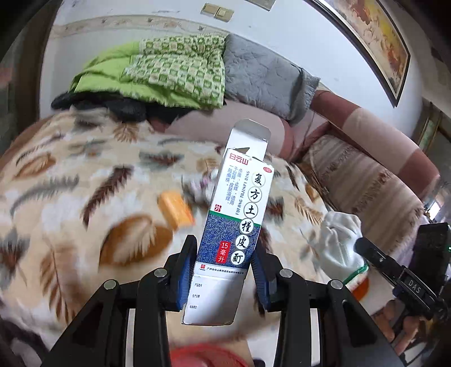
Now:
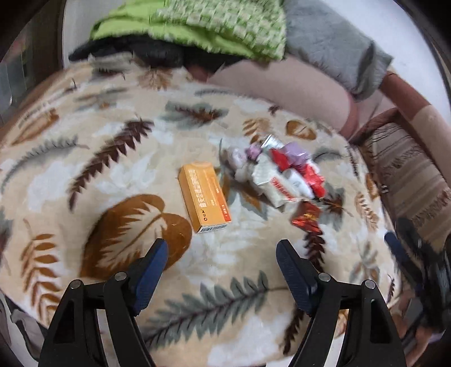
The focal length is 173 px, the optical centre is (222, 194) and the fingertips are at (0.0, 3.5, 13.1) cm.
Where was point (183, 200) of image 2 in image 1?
[164, 217]
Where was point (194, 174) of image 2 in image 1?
[168, 199]
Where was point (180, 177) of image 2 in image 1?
[159, 203]
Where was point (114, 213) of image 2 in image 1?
[118, 227]
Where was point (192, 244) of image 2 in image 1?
[174, 242]
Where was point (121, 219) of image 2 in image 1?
[124, 231]
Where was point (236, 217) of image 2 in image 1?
[199, 223]
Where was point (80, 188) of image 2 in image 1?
[90, 213]
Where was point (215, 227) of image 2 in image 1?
[187, 229]
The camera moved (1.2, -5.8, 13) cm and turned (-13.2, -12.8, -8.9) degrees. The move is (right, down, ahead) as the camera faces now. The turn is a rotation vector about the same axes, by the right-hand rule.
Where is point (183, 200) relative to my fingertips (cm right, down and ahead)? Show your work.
Match in image 1: (164, 217)
Lens distortion: small
With the camera's turn undone = (164, 217) rotated by (13.2, 12.8, 8.9) degrees = (205, 171)
Shift in y = 171 − 200 = -29 px
Pixels from centre = 171 − 194 = -23 px
Depth = (focal length × move down − pixels from centre × move ahead) / shift = (173 × (-5.8) − (-23) × 13) / (-29) = (-1003.4 − (-299)) / (-29) = -704.4 / (-29) = 24.3 cm
Right of the camera ≈ -5.6 cm
Down from the camera ≈ 0.8 cm
From the fingertips = (right, down, depth) − fingertips = (-5.6, 0.8, 24.3) − (0.0, 3.5, 13.1) = (-5.6, -2.7, 11.2) cm
Between the fingers? no
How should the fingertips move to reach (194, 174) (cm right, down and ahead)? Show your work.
Match in image 1: (168, 199)
Lens distortion: small
With the camera's turn undone = (168, 199) rotated by (13.2, 12.8, 8.9) degrees = (210, 154)
Shift in y = 154 − 174 = -20 px
Pixels from centre = 154 − 194 = -40 px
Depth = (focal length × move down − pixels from centre × move ahead) / shift = (173 × (-5.8) − (-40) × 13) / (-20) = (-1003.4 − (-520)) / (-20) = -483.4 / (-20) = 24.2 cm
Right of the camera = (x − centre x) × depth / focal length = (194 − 222) × 24.2 / 173 = -3.9 cm
Down from the camera = (y − centre y) × depth / focal length = (174 − 194) × 24.2 / 173 = -2.8 cm
From the fingertips = (right, down, depth) − fingertips = (-3.9, -2.8, 24.2) − (0.0, 3.5, 13.1) = (-3.9, -6.3, 11.1) cm
Between the fingers? no
